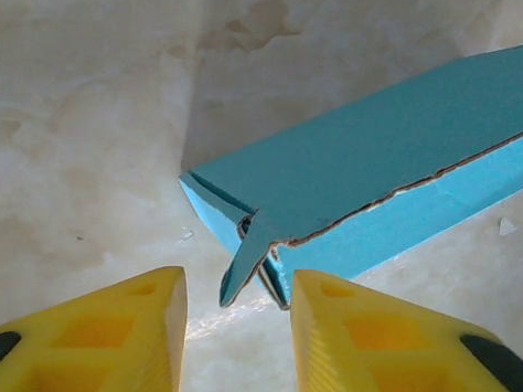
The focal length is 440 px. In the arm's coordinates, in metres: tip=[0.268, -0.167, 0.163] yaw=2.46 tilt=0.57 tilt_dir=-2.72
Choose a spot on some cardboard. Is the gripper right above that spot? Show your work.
Cardboard: at (334, 211)
Spot straight below the gripper: (162, 207)
Offset right in the picture ≈ 0.024 m
Offset up in the picture ≈ 0.016 m
Picture right, in the arm's axes = (cos(yaw), sin(yaw)) = (cos(2.46), sin(2.46)) = (-0.777, 0.630)
Picture up, in the arm's axes = (-sin(yaw), cos(yaw)) = (-0.630, -0.777)
Move = offset right × picture right + offset up × picture up = 0.024 × (-0.777, 0.630) + 0.016 × (-0.630, -0.777) = (-0.029, 0.003) m
Goal = tip + move = (0.268, -0.167) + (-0.029, 0.003) = (0.239, -0.164) m
Length of the move = √((-0.029)² + 0.003²) = 0.029 m
Lined up (within 0.02 m)? 0.029 ≥ 0.02, so no
